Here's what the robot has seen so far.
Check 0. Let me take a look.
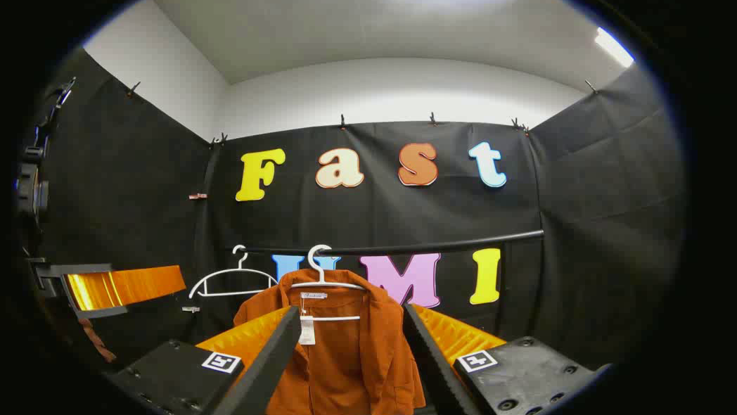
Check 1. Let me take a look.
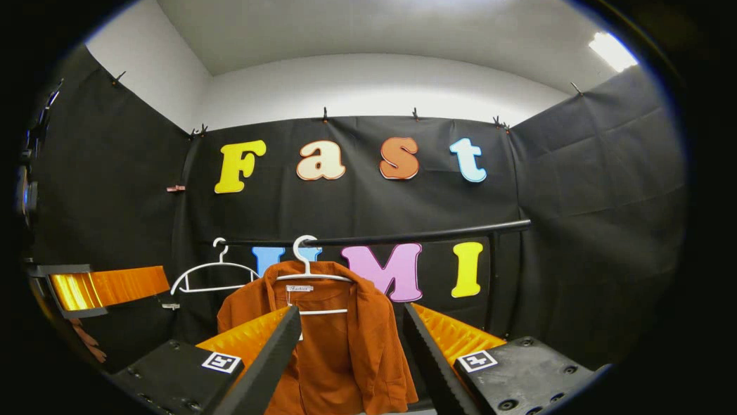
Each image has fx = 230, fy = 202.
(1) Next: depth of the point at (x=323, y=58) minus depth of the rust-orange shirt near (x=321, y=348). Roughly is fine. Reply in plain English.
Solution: It's 1284 millimeters farther away.
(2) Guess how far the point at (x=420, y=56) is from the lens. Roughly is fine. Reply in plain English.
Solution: It's about 1831 millimeters away.
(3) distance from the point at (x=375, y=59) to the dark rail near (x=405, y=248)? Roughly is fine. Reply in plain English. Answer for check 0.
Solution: Best guess: 2257 millimeters.
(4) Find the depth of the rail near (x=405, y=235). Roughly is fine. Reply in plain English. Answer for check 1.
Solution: The camera is 368 millimeters from the rail near (x=405, y=235).
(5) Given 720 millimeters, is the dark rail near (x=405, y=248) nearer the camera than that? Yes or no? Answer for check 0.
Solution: yes
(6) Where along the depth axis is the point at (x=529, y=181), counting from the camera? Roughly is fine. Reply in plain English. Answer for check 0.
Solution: Roughly 1031 millimeters.
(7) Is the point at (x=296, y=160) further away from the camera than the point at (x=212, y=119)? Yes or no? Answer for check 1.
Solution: no
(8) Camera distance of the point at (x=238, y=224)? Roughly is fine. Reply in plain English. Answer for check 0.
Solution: Looks like 978 millimeters.
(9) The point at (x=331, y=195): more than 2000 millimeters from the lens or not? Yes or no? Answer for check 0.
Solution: no
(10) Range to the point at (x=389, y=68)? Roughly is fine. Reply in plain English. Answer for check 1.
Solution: 1711 millimeters.
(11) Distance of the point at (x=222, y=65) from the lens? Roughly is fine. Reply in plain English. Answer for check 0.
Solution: That's 1497 millimeters.
